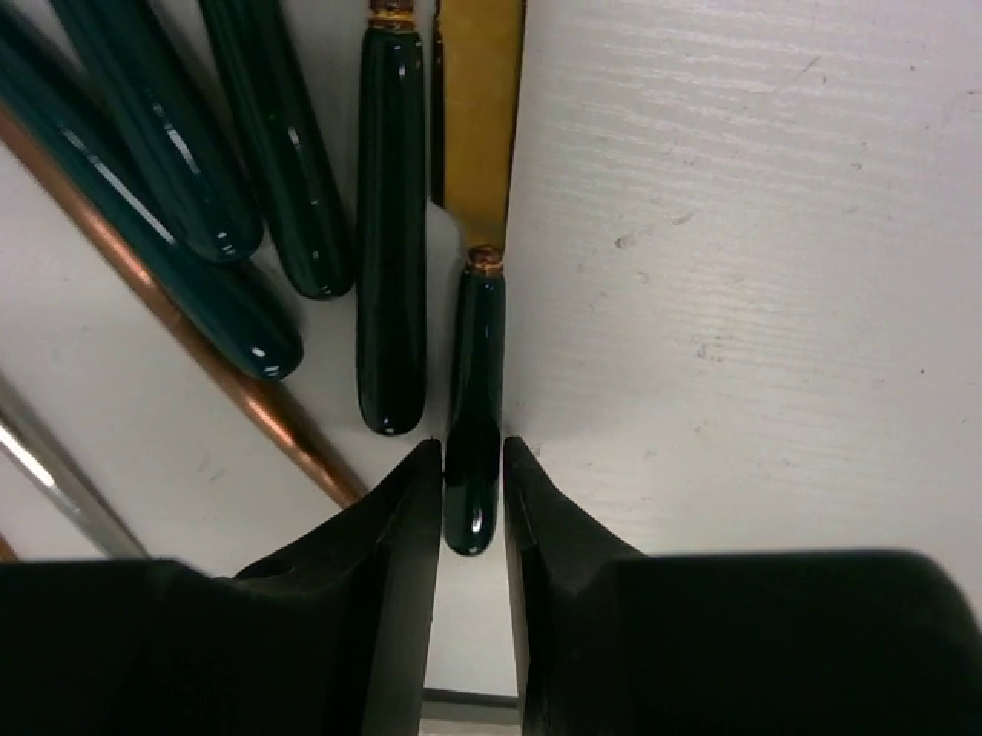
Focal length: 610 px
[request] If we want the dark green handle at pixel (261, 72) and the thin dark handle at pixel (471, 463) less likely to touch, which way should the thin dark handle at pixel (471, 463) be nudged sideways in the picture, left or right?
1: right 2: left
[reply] 1: right
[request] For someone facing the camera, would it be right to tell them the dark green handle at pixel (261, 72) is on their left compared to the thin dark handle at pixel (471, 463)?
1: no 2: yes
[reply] 1: no
